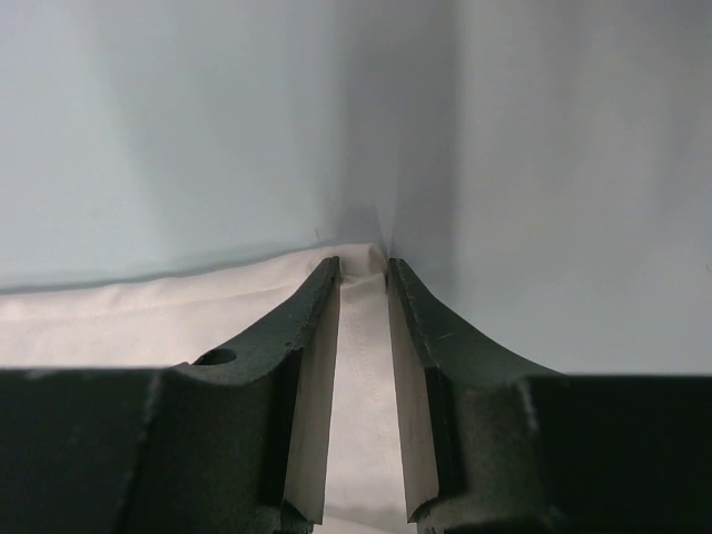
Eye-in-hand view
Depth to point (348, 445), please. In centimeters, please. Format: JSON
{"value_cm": 18.3}
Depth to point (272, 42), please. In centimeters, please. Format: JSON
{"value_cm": 13.0}
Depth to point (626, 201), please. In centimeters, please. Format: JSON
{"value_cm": 12.5}
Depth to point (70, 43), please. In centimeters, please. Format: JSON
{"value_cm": 14.2}
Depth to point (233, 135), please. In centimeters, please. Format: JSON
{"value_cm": 14.2}
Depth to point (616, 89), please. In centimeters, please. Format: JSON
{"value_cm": 11.7}
